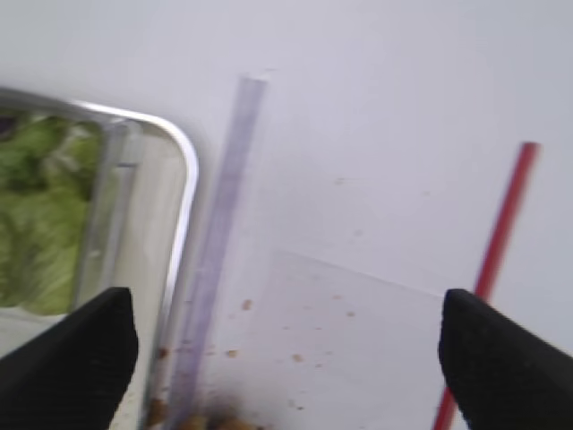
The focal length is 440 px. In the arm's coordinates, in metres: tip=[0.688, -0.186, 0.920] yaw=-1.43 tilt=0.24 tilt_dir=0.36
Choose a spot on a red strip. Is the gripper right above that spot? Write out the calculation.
Red strip: at (528, 152)
Going straight down, the gripper lands at: (299, 221)
Offset right in the picture ≈ 0.134 m
Offset up in the picture ≈ 0.044 m
Picture right, in the arm's axes = (cos(yaw), sin(yaw)) = (cos(-1.43), sin(-1.43)) = (0.140, -0.990)
Picture up, in the arm's axes = (-sin(yaw), cos(yaw)) = (0.990, 0.140)
Move = offset right × picture right + offset up × picture up = 0.134 × (0.140, -0.990) + 0.044 × (0.990, 0.140) = (0.062, -0.127) m
Target = tip + move = (0.688, -0.186) + (0.062, -0.127) = (0.750, -0.313) m
Distance to move = √(0.062² + (-0.127)²) = 0.141 m
Lined up (within 0.02 m)? 0.141 ≥ 0.02, so no
